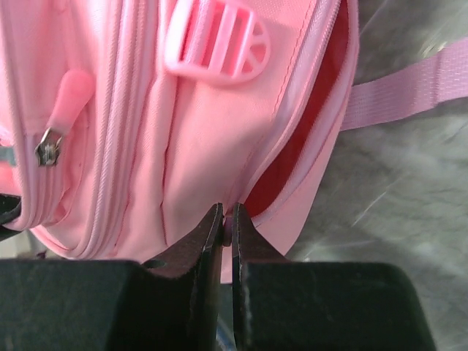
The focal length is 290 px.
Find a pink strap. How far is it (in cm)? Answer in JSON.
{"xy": [434, 80], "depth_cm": 14.2}
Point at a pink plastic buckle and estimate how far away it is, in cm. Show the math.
Position in the image: (218, 45)
Edge pixels: (165, 42), (270, 42)
Size in the image = 270 - 165 = 105 px
Actual size ≈ 4.0 cm
Depth = focal length × actual size / size in the image = 290 × 4.0 / 105 = 11.0 cm
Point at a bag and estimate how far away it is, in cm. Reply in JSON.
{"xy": [148, 112], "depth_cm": 12.5}
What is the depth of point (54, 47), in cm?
12.9
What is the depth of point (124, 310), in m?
0.031
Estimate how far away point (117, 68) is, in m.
0.116
